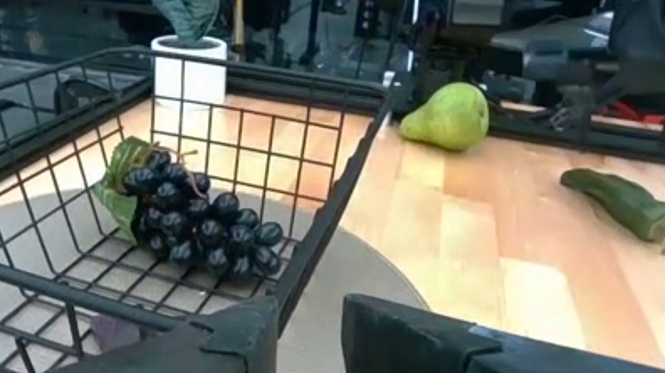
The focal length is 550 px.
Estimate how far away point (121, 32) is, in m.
2.595
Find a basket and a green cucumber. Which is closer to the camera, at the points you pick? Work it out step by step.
Basket: pixel (36, 288), depth ~ 17.6 cm
Green cucumber: pixel (647, 214), depth ~ 49.0 cm
Depths: 17.6 < 49.0
Closer to the camera: basket
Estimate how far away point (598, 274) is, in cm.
45.3
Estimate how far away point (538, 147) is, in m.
0.704
